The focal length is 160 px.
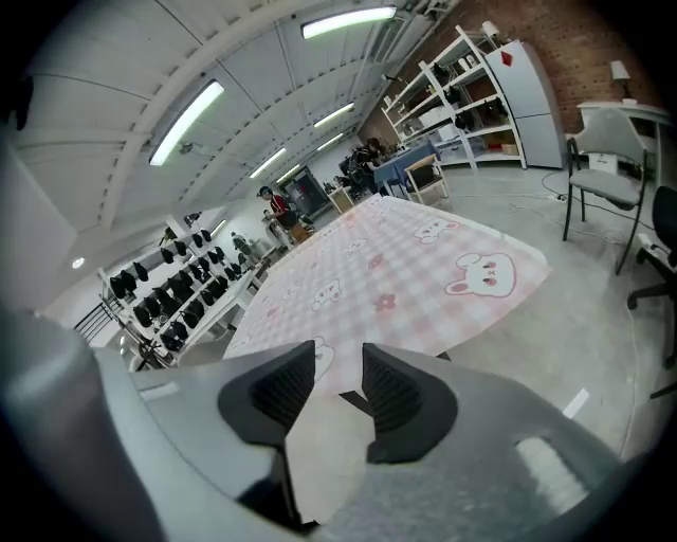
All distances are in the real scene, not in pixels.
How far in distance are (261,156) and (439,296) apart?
5254mm

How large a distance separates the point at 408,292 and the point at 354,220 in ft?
1.605

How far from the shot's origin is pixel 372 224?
50.3cm

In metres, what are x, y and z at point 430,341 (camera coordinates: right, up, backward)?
(0.099, -0.083, -0.151)

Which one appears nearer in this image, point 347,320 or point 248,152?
point 347,320

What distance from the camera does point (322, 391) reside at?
17.4 centimetres

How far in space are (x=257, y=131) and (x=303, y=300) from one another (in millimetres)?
3971

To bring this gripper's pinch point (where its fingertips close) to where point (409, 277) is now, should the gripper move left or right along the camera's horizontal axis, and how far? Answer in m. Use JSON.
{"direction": "right", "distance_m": 0.119}

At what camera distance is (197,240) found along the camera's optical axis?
219.9 cm

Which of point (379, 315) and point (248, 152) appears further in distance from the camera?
point (248, 152)

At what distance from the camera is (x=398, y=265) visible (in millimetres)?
281

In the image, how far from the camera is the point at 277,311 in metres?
0.425

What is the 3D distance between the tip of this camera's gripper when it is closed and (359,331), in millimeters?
127

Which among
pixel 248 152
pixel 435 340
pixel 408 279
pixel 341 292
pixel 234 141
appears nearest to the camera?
pixel 435 340

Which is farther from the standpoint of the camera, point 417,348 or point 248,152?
point 248,152

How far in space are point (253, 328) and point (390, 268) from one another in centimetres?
42.1

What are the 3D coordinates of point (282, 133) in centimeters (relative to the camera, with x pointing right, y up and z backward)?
(-145.1, 340.4, -335.2)

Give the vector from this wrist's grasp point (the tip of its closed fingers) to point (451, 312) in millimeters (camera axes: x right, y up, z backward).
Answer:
(136, -2, -51)

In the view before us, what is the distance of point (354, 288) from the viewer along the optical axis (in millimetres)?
306

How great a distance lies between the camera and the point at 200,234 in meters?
2.306

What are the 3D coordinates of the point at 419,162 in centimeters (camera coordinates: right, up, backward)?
(80.3, 101.9, -133.6)

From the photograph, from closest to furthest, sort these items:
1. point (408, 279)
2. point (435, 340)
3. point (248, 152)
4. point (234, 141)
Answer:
point (435, 340), point (408, 279), point (234, 141), point (248, 152)

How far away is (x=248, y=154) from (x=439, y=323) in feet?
15.455

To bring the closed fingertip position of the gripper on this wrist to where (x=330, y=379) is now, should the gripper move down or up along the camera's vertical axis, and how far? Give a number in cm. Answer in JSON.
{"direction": "down", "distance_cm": 9.7}

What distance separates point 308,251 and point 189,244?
2815 millimetres

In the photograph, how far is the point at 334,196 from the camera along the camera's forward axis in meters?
5.029

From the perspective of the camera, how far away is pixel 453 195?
1860mm
